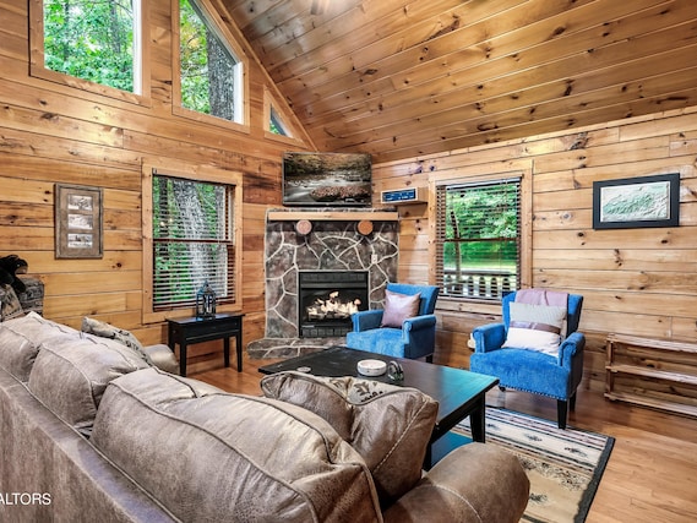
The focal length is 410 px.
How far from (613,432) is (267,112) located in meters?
4.58

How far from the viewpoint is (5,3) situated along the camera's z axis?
3047 mm

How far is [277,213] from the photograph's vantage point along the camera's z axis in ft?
15.9

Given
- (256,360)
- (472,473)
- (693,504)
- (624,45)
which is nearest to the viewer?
(472,473)

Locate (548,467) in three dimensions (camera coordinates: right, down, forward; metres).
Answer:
(1.19, 1.23, 2.52)

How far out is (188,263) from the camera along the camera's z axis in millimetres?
4367

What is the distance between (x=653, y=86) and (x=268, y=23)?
3.61 meters

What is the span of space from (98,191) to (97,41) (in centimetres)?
140

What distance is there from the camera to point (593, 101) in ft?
12.1

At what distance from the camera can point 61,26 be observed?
3.44 metres

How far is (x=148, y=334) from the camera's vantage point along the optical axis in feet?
12.9

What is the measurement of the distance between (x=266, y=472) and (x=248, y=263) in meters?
4.29

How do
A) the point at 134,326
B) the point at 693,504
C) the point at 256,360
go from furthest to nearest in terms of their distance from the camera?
the point at 256,360 → the point at 134,326 → the point at 693,504

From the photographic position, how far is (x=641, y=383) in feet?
12.0

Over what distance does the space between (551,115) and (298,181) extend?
2.78 meters

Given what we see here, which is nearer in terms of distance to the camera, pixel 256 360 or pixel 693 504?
pixel 693 504

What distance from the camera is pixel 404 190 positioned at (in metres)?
4.87

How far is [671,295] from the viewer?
353cm

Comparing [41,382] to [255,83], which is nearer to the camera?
[41,382]

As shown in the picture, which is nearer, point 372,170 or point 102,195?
point 102,195

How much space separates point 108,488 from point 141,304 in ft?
11.3

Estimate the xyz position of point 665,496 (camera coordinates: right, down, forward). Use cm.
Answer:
(167, 124, 224)

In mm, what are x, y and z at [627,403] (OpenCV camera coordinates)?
(2337, 1191, 3554)
